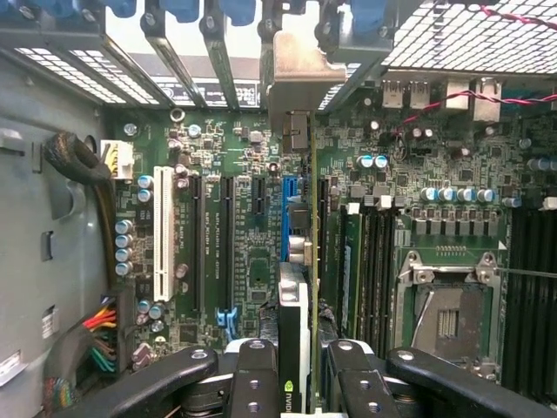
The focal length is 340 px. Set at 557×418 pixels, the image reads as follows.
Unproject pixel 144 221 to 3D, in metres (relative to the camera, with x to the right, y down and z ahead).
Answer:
(-0.087, 0.006, 0.224)

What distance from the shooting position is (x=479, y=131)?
0.232 m

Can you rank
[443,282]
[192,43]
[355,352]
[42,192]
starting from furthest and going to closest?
[443,282]
[42,192]
[192,43]
[355,352]

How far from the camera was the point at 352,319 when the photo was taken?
0.707ft

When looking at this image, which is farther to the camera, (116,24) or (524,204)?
(524,204)

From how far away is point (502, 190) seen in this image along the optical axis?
24.0cm

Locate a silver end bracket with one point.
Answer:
[297, 74]

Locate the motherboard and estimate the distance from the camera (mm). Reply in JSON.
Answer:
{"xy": [235, 260], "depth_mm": 233}

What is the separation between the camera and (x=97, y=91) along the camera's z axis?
0.186 metres

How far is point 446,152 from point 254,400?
0.217m

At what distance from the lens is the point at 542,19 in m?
0.135

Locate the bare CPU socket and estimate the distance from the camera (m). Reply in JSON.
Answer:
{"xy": [449, 319], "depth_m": 0.243}

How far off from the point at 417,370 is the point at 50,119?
19.0 cm

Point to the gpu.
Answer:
[295, 300]

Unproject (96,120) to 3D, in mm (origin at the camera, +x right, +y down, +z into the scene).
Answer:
(-114, -58, 213)

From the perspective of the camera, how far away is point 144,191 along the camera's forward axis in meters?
0.219

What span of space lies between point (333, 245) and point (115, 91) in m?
0.162

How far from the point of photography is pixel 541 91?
224 mm

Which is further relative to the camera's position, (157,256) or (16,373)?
(157,256)

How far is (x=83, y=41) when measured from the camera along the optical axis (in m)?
0.121

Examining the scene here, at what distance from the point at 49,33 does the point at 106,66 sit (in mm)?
32
